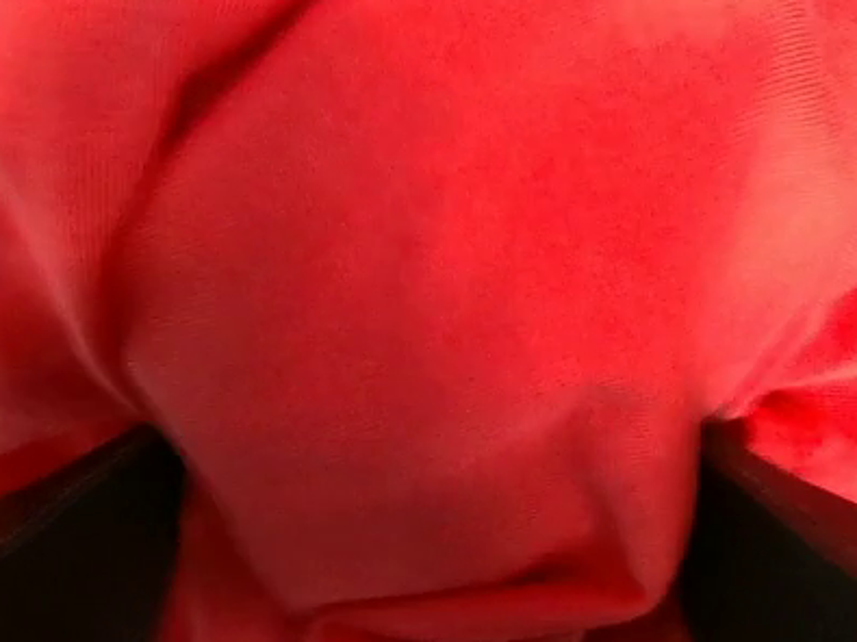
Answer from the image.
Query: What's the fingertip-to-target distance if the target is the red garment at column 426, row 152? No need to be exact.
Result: ~6 centimeters
